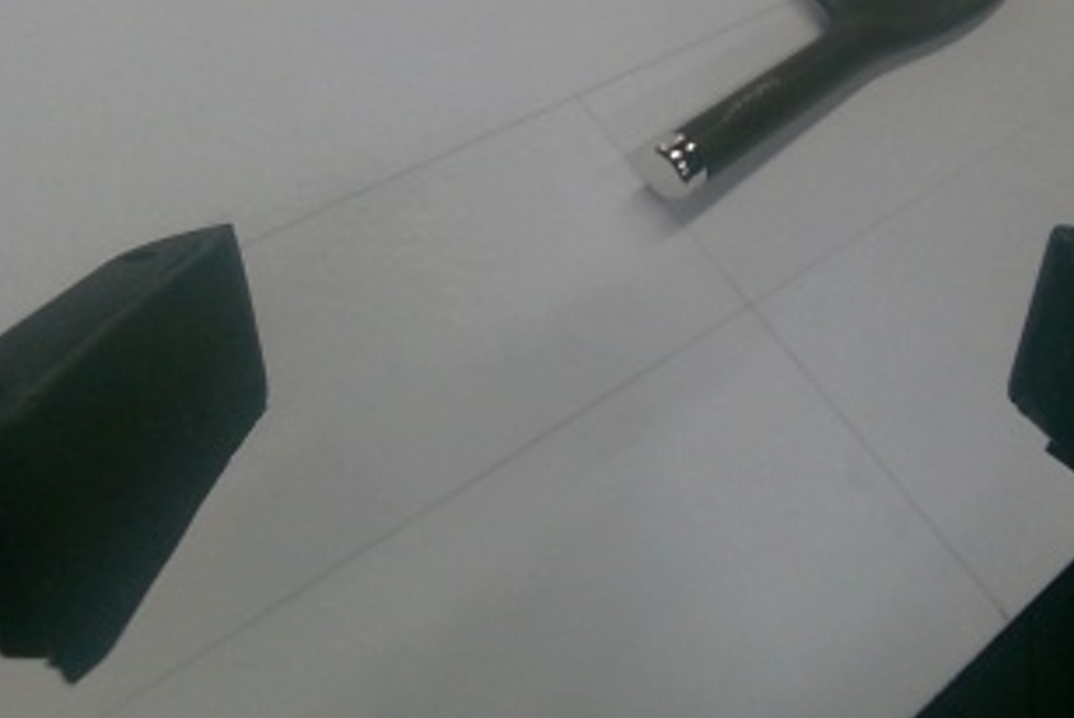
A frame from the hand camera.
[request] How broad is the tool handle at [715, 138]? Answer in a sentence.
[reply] The span of the tool handle at [715, 138] from edge to edge is 1.8 cm.
